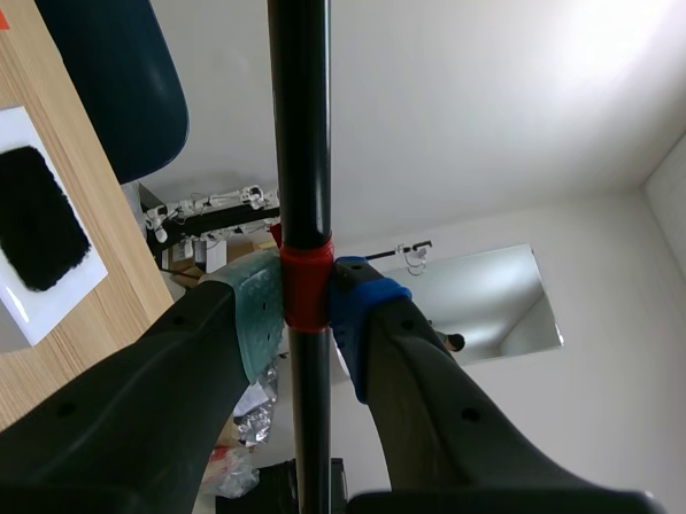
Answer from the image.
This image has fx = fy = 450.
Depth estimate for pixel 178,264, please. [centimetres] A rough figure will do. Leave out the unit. 243
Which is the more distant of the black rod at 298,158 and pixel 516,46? pixel 516,46
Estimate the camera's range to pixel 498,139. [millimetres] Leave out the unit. 2159
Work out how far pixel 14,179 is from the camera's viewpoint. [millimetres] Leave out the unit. 322
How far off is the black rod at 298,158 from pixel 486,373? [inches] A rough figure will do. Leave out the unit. 115
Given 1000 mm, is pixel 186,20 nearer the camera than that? No
